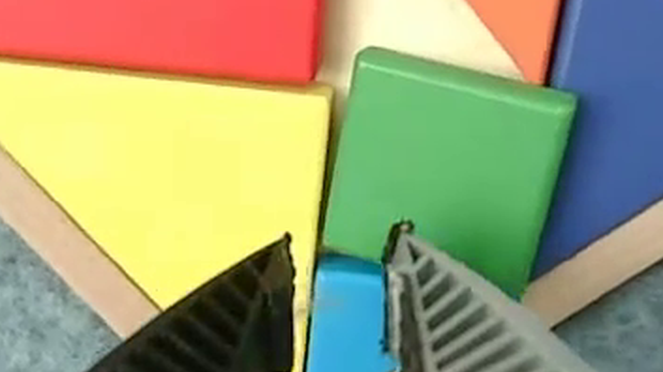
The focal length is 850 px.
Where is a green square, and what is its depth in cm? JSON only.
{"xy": [446, 149], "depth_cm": 13.9}
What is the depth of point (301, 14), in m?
0.133
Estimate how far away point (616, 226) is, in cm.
14.4
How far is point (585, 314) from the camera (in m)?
0.156
